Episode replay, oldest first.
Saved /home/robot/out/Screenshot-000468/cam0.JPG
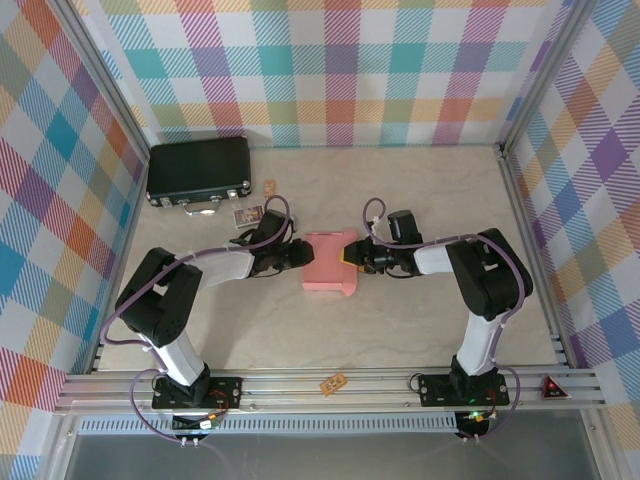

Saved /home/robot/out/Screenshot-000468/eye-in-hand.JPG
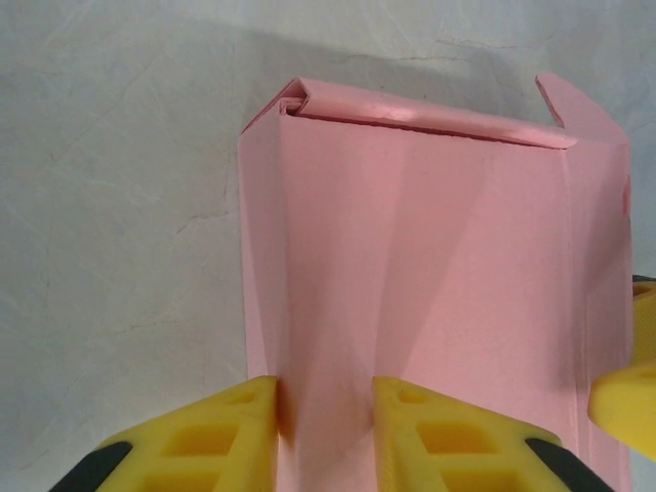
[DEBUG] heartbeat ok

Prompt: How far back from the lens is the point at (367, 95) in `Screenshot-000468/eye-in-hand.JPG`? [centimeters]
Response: Maybe 9.0 cm.

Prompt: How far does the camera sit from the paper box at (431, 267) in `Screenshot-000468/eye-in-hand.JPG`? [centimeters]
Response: 10.3 cm, roughly.

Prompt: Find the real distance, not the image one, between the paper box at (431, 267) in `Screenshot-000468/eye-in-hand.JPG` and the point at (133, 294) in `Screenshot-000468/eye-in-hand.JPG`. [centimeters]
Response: 7.7 cm

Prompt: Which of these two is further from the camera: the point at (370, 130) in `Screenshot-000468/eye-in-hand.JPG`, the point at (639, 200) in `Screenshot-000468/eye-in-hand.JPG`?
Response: It's the point at (639, 200) in `Screenshot-000468/eye-in-hand.JPG`.

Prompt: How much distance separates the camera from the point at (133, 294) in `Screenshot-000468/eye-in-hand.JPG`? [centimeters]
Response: Its depth is about 10.3 cm.

